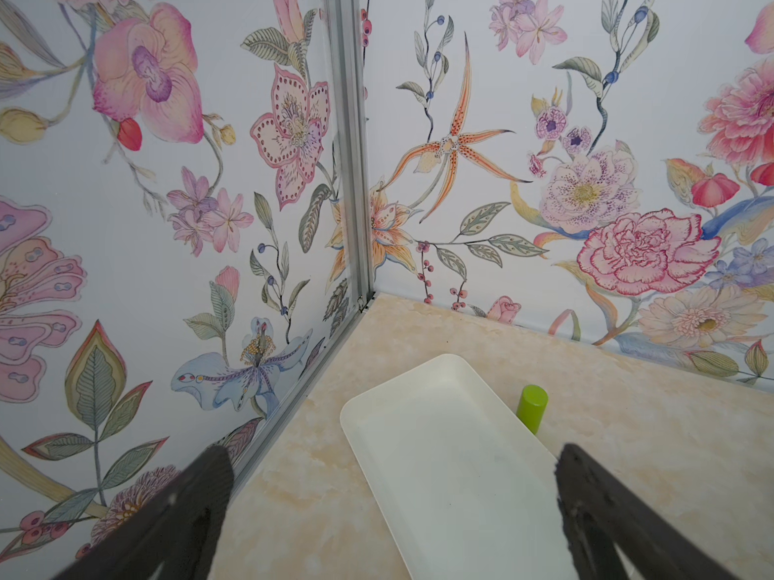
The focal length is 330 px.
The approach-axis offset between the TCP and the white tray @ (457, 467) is 192 mm.
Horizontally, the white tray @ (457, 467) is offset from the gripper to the right.
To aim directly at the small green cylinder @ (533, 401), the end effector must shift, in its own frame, down.
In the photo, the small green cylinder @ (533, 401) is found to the right of the gripper.
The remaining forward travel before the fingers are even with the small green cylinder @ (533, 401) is 227 mm.
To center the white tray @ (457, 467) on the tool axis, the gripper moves 73 mm to the right and 277 mm down.
